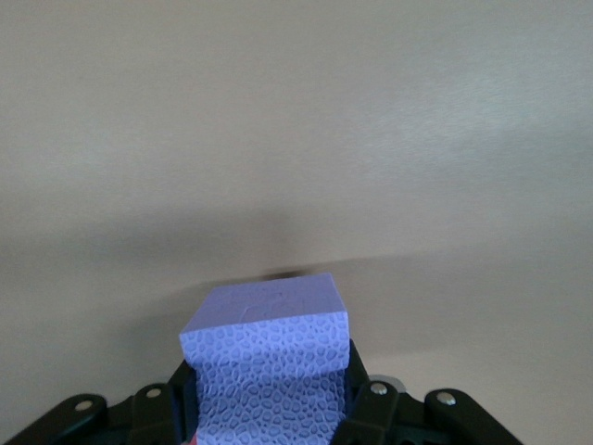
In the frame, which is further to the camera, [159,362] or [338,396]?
[159,362]

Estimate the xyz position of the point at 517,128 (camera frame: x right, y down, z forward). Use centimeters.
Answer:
(12.4, -5.4, 20.1)

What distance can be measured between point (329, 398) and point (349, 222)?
0.107 meters

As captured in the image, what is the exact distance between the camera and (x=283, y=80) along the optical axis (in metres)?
0.205

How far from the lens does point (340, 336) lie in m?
0.127

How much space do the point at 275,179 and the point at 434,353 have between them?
0.143 m

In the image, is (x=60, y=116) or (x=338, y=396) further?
(x=60, y=116)

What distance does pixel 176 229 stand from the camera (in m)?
0.217

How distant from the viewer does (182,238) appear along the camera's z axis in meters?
0.217

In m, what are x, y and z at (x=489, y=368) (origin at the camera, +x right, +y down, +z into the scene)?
(0.117, 0.089, 0.218)

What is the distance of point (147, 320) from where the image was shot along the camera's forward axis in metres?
0.223

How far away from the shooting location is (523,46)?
198 mm

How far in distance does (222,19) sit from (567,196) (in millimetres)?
221

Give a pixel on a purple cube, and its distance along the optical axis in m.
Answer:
(268, 356), 0.126 m

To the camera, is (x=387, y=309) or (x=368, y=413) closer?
(x=368, y=413)

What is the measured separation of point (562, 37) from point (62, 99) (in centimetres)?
28.9

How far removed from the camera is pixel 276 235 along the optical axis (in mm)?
215

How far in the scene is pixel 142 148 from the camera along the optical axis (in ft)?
0.697
